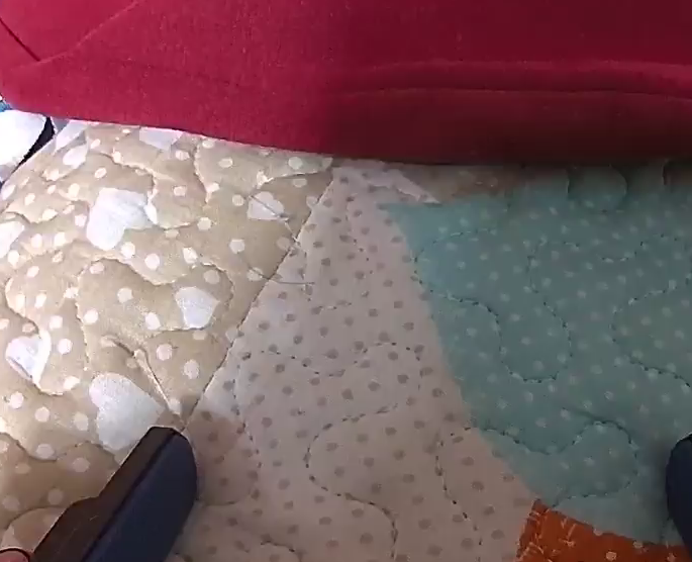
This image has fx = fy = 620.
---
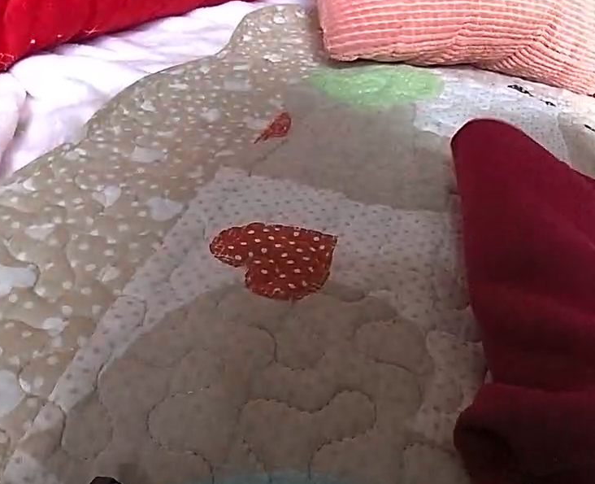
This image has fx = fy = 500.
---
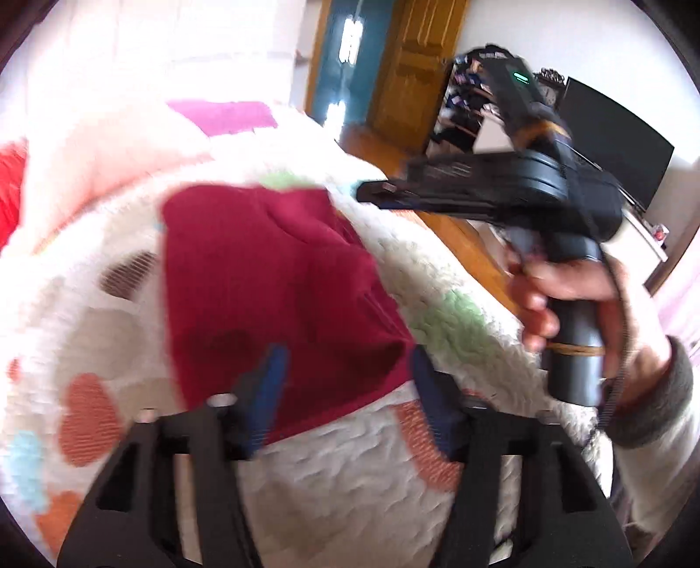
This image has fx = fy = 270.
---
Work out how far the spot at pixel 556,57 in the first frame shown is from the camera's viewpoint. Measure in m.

0.136

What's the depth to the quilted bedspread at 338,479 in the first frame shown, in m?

0.106

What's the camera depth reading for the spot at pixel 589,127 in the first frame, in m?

0.133

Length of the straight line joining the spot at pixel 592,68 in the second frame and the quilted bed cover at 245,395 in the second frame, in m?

0.417

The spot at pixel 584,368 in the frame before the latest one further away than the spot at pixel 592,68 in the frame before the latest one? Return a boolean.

false

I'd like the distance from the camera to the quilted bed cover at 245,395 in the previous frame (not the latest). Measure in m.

0.135

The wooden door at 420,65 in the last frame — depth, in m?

1.826

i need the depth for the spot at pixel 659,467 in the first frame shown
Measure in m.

0.099

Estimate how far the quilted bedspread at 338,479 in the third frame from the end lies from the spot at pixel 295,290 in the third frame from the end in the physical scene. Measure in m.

0.043

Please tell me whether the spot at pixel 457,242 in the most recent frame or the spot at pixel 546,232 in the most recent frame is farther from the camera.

spot at pixel 457,242 in the most recent frame

